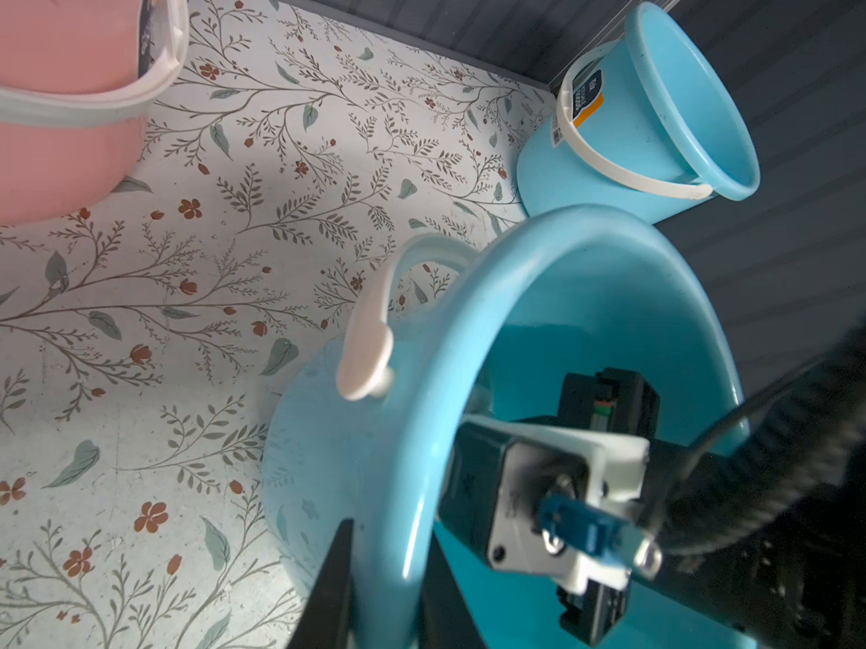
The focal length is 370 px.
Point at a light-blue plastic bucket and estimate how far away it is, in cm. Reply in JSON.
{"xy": [650, 129], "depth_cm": 34.3}
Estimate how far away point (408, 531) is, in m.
0.064
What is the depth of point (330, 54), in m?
0.399
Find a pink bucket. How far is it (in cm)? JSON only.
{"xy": [3, 94], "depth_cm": 12.0}
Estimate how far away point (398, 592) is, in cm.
6.6
